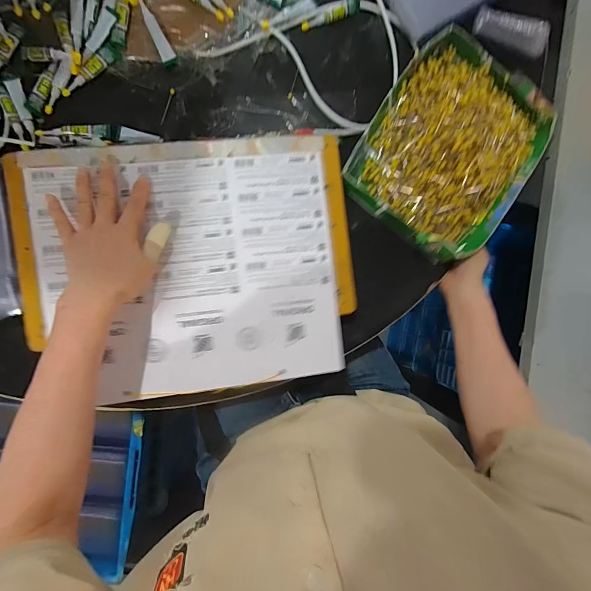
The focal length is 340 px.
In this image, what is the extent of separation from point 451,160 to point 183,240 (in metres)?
0.336

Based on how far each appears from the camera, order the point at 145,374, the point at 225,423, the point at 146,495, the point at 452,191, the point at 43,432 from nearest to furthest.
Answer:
the point at 43,432 → the point at 145,374 → the point at 452,191 → the point at 225,423 → the point at 146,495

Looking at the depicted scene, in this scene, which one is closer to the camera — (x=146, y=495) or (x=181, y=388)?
(x=181, y=388)

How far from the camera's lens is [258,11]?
0.437m

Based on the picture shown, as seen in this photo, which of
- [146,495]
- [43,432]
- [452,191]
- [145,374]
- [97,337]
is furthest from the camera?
[146,495]

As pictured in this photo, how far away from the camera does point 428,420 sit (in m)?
0.387

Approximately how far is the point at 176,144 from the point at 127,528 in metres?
0.591

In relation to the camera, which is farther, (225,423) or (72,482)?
(225,423)

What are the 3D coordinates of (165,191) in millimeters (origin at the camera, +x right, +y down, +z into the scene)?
(-147, -117, 395)

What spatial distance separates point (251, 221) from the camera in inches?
15.85

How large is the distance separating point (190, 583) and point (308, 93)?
0.498 m

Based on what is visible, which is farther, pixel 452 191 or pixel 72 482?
pixel 452 191

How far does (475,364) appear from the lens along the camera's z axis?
1.268ft

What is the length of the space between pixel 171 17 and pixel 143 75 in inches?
2.98

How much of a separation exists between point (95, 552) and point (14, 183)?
1.949ft

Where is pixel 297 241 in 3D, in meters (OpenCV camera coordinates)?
(0.004, -0.063, 0.406)

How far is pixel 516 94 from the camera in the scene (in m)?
0.440

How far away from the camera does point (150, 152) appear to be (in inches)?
15.75

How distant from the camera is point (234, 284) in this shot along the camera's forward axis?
39.9 centimetres

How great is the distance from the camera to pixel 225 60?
0.438m

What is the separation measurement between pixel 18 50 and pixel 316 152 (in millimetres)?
355

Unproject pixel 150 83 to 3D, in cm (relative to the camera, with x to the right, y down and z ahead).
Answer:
(-17.7, -25.9, 43.1)

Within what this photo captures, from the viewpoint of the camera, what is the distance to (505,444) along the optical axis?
0.929ft
